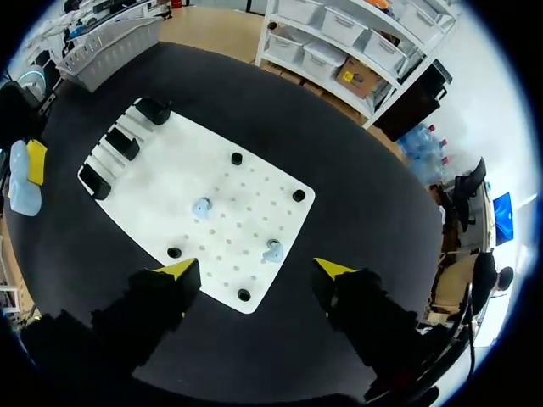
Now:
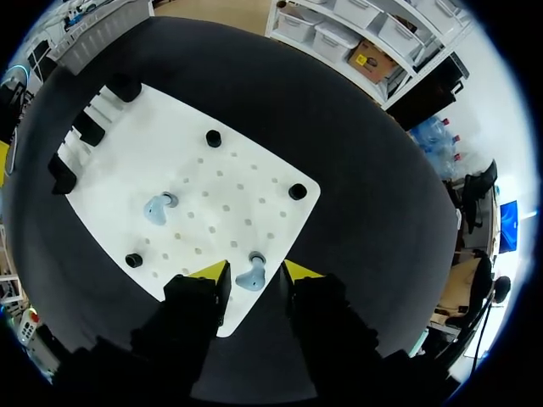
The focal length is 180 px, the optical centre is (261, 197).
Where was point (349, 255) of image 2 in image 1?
[341, 243]
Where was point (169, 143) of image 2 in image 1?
[200, 161]
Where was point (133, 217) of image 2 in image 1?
[172, 218]
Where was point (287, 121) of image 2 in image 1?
[288, 144]
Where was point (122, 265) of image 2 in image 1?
[160, 258]
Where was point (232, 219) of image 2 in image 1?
[253, 217]
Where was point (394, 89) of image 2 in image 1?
[381, 102]
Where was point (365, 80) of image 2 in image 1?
[352, 96]
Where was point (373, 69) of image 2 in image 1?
[360, 84]
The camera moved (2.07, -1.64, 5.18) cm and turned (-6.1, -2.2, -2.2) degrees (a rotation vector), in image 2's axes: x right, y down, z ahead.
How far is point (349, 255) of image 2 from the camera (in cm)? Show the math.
Match in image 1: (341, 243)
Lens distortion: too large to triangulate
Depth by eye ≈ 14.7 cm
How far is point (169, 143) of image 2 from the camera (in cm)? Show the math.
Match in image 1: (200, 161)
Lens distortion: too large to triangulate
Depth by eye ≈ 13.6 cm
